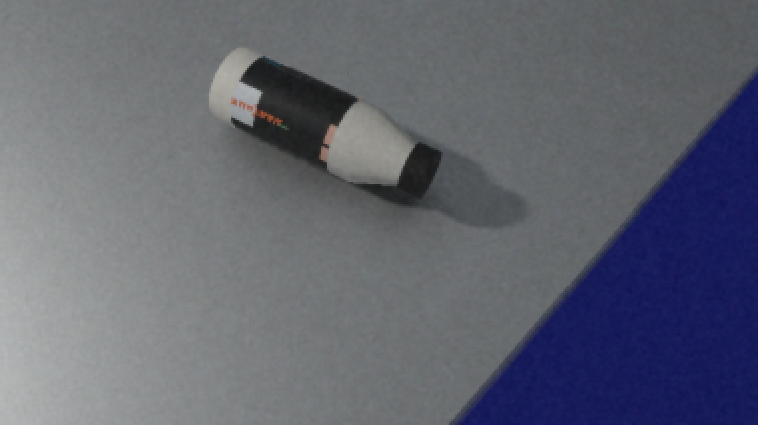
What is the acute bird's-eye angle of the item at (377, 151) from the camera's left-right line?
29 deg.

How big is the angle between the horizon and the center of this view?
59 deg.

